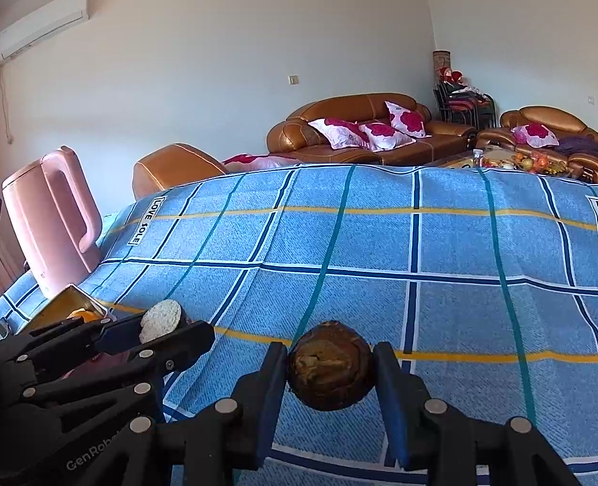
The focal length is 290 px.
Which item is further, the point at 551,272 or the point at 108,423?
the point at 551,272

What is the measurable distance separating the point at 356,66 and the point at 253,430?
3420 millimetres

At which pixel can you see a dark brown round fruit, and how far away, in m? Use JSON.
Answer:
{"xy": [332, 371], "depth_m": 0.100}

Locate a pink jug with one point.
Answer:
(55, 218)

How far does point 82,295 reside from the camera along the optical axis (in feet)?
0.84

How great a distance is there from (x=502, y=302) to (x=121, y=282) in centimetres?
41.5

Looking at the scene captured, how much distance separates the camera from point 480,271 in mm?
211

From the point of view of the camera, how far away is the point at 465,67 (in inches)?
121.17

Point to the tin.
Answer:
(65, 306)

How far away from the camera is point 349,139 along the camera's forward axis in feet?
6.94

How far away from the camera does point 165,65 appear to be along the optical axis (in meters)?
1.83

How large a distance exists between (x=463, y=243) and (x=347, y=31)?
130.11 inches

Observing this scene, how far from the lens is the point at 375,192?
0.30m

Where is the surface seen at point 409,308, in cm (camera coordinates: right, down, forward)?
(8.1, 4.7, 20.0)

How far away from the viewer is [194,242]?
13.54 inches

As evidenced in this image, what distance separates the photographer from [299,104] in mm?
2587

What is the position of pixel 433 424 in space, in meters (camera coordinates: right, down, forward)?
(0.035, 0.048, 0.060)

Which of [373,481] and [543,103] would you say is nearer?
[373,481]

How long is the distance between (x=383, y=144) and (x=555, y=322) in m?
2.31

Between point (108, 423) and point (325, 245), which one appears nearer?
point (108, 423)
